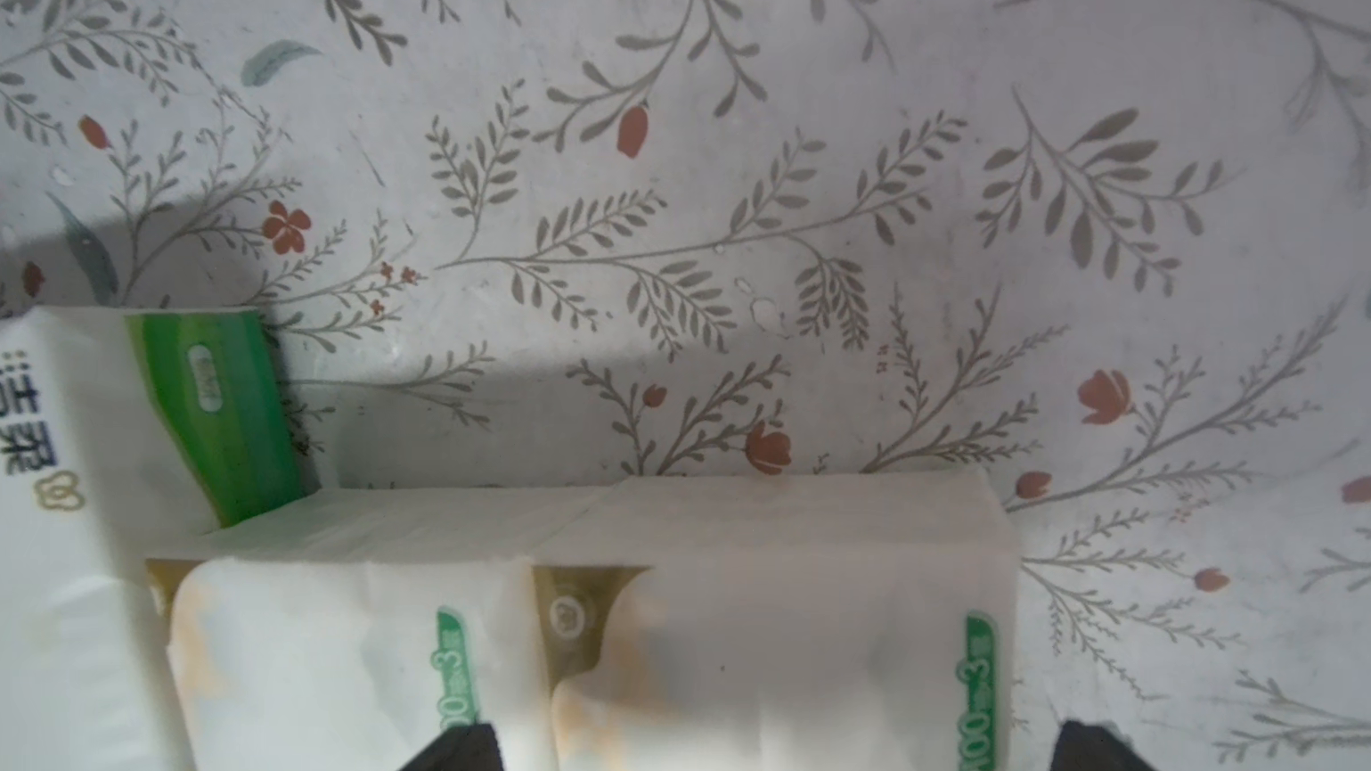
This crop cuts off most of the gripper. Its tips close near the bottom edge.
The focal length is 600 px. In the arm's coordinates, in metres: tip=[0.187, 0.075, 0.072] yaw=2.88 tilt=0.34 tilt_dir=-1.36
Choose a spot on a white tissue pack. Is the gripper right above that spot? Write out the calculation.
White tissue pack: at (108, 439)
Going straight down, the gripper lands at: (791, 709)
Gap right in the picture ≈ -0.152 m
Gap up in the picture ≈ 0.039 m
Picture right, in the arm's axes = (cos(yaw), sin(yaw)) = (cos(2.88), sin(2.88)) = (-0.966, 0.259)
Picture up, in the arm's axes = (-sin(yaw), cos(yaw)) = (-0.259, -0.966)
Move = gap right × picture right + gap up × picture up = -0.152 × (-0.966, 0.259) + 0.039 × (-0.259, -0.966) = (0.137, -0.077) m
Goal = tip + move = (0.187, 0.075) + (0.137, -0.077) = (0.324, -0.002) m
Length of the move = √(0.137² + (-0.077)²) = 0.157 m
Lined up (within 0.02 m)? 0.157 ≥ 0.02, so no
